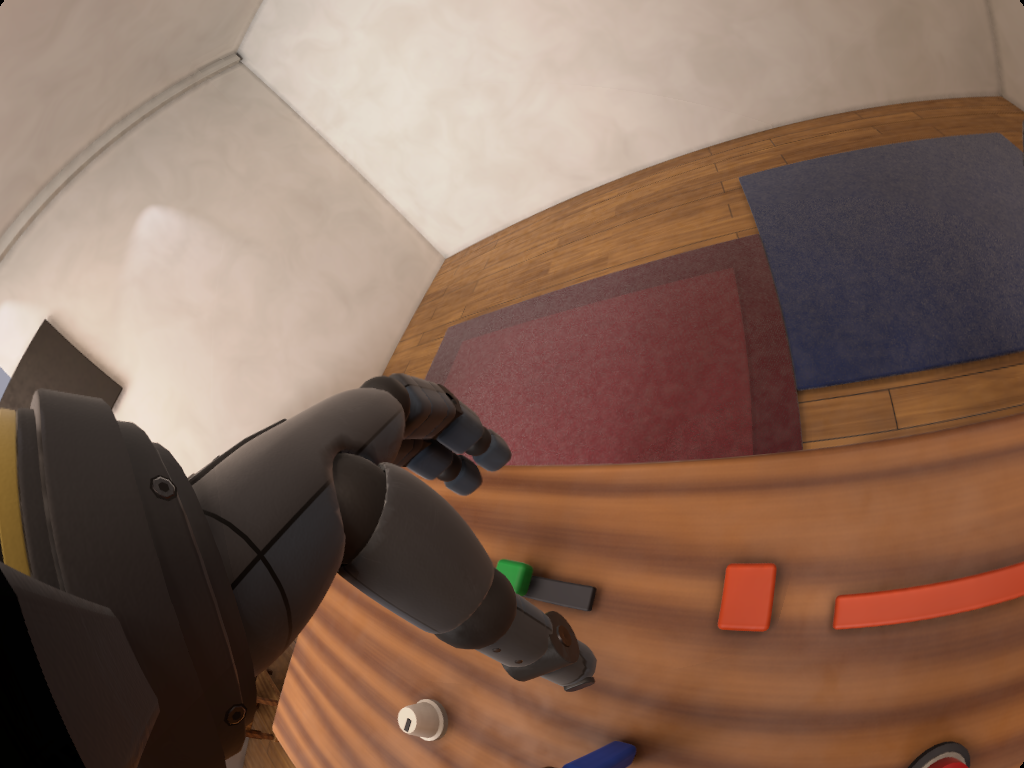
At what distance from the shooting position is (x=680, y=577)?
8.95 inches

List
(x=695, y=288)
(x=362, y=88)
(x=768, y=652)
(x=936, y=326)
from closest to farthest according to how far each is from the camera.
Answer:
(x=768, y=652), (x=936, y=326), (x=695, y=288), (x=362, y=88)

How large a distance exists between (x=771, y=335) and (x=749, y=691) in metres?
1.211

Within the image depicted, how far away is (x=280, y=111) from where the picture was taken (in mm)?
2226

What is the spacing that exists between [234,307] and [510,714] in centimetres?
264.8

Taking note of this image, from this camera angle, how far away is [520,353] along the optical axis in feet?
6.077

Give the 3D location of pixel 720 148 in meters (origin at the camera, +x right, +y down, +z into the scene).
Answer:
(1.326, -1.498, 1.868)

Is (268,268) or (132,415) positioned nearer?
(132,415)

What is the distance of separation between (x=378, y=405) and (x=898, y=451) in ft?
1.014

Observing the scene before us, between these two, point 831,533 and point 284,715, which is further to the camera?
point 284,715

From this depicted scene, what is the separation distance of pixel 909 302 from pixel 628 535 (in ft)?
4.389

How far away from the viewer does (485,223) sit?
307.8cm

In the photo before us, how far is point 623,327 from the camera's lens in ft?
4.976

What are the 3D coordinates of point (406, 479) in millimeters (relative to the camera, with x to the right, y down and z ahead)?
(-21, 19, 74)

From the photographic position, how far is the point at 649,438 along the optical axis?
3.817 ft

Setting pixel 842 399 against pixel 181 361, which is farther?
pixel 181 361

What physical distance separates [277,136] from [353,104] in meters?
0.677

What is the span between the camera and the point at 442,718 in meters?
0.246

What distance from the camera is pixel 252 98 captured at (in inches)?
79.10

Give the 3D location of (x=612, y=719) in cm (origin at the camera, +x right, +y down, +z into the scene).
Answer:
(6.9, 23.2, 18.7)

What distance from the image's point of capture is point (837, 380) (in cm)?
83.8

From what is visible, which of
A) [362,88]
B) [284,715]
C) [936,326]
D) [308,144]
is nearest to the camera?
[284,715]

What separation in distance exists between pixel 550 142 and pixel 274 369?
95.62 inches
